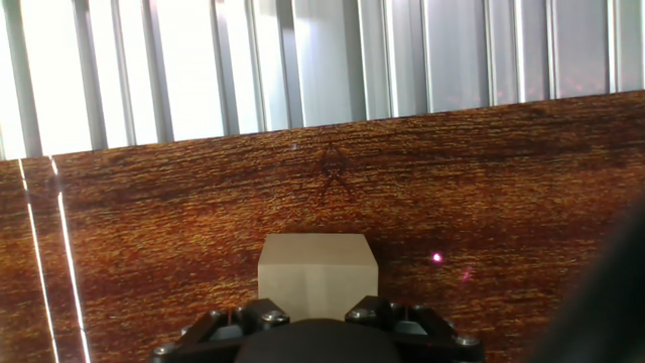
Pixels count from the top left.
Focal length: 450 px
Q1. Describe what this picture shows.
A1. A pale, plain block sits on a dark brown wood-grain surface at the tips of a black gripper, with a ridged grey metal-looking panel behind it.

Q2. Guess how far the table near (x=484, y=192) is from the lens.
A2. approximately 288 mm

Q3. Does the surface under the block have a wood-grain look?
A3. Yes, it does.

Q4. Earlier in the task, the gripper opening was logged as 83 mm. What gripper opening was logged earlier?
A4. The gripper opening was logged as 83 mm.

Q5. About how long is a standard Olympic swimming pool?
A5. 50 metres

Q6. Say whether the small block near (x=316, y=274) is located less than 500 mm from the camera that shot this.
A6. yes

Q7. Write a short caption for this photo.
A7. A black gripper reaches a pale block on a dark wood-grain surface.

